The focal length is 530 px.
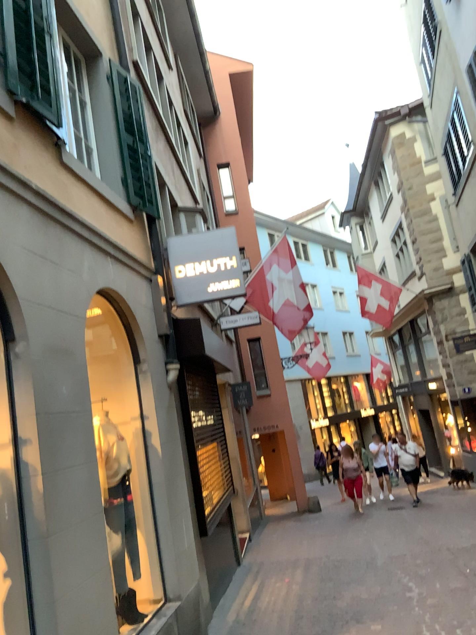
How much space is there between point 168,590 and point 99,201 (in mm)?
3323

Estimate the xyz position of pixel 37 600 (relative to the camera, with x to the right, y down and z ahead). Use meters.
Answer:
(-1.02, 1.48, 2.72)

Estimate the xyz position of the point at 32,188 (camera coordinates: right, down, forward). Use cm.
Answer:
(-125, -75, 325)

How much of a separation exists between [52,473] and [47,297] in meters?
1.03

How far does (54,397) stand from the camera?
10.1ft

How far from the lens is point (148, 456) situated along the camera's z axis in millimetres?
4734

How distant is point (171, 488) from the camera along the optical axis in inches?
189

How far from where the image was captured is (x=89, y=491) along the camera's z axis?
3281 millimetres

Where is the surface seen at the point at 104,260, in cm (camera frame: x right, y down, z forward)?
(-108, -41, 434)

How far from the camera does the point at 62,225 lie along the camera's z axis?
3609 millimetres

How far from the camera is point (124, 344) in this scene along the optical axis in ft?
15.7

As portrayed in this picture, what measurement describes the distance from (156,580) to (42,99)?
3.78m

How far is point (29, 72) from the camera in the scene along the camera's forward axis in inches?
140

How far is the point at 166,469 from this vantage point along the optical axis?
4.83 m

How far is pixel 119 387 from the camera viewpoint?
4750mm
